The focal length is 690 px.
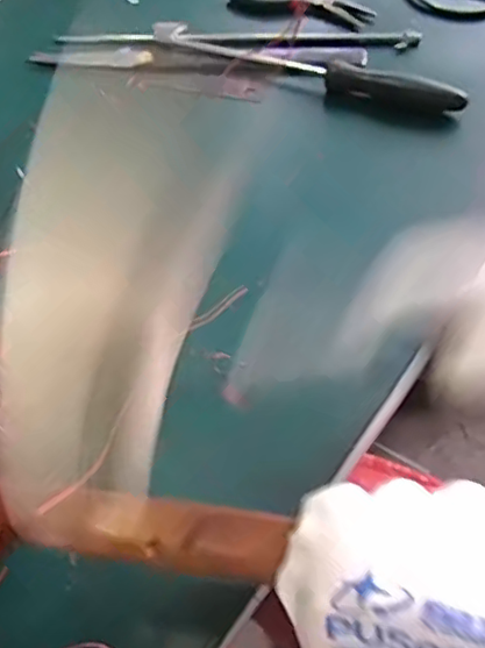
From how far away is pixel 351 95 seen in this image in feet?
1.719

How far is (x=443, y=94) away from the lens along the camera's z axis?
1.637ft

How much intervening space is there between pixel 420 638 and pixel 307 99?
42.2 cm

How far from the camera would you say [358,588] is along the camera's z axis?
21.7 cm

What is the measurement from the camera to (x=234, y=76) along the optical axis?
543 mm

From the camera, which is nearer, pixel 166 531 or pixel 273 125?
pixel 166 531

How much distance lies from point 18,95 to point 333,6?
27.2 cm

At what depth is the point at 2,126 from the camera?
535 mm

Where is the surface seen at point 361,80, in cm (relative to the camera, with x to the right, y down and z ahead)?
(8.8, -18.2, 51.7)

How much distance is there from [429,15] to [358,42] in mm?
62

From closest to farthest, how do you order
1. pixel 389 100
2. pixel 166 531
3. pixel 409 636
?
pixel 409 636 → pixel 166 531 → pixel 389 100

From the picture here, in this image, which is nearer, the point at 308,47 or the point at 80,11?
the point at 308,47

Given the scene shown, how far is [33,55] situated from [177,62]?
131 millimetres

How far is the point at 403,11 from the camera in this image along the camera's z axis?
571 millimetres

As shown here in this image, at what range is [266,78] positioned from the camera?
0.537 m

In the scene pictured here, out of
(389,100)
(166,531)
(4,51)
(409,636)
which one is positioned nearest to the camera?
(409,636)

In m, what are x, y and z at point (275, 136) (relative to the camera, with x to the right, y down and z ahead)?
(0.025, -0.148, 0.544)

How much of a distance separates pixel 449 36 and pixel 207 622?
18.48 inches

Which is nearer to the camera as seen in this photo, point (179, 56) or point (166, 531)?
point (166, 531)

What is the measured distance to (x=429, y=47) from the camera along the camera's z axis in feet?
1.808

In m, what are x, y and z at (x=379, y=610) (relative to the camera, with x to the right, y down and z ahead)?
(0.041, 0.086, 0.211)

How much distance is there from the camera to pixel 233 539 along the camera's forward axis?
9.84 inches
